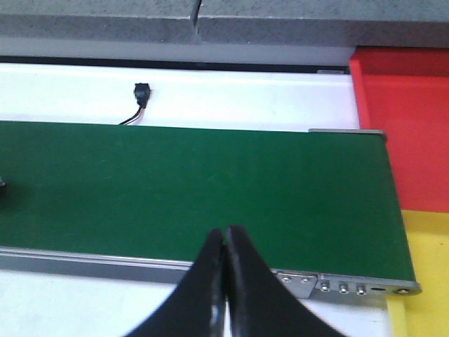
**sideways move needed to align with the yellow tray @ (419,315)? Spell it out.**
right: seventeen centimetres

**How much further along its pointing direction must the tool tip go to reach the level of the yellow tray? Spell it out.**
fourteen centimetres

**Based on the hand-eye camera, up or down to aim at the yellow tray?**
down

